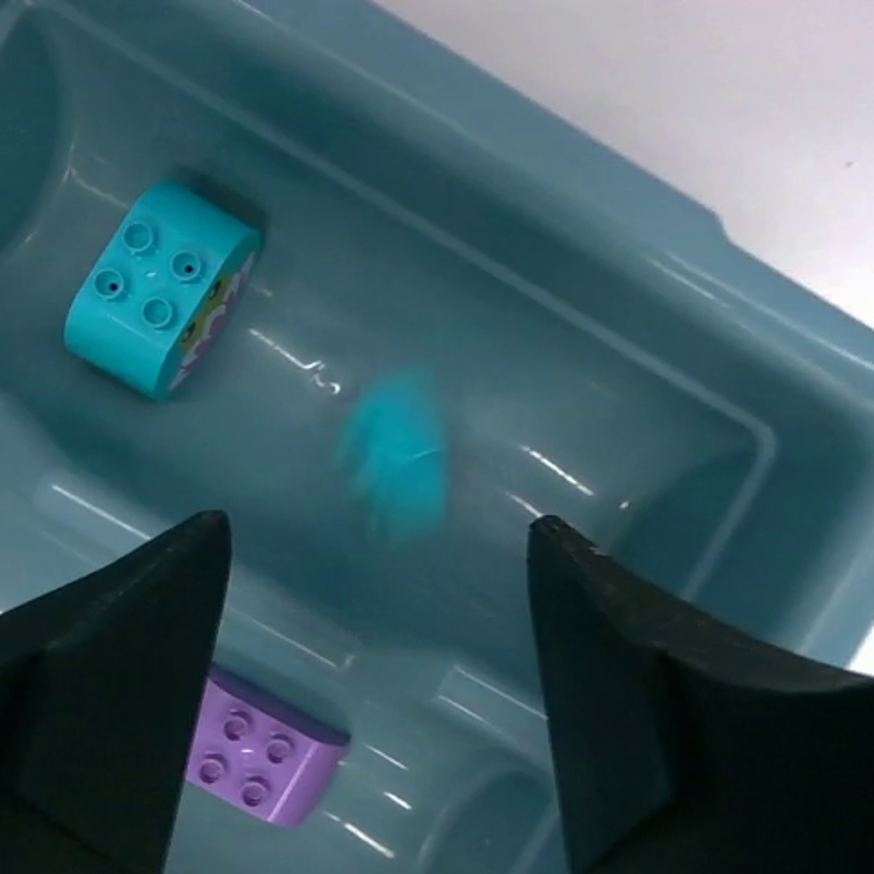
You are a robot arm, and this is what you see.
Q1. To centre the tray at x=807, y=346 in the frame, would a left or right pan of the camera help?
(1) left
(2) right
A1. (2)

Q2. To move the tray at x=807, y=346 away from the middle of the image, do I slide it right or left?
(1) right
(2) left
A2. (1)

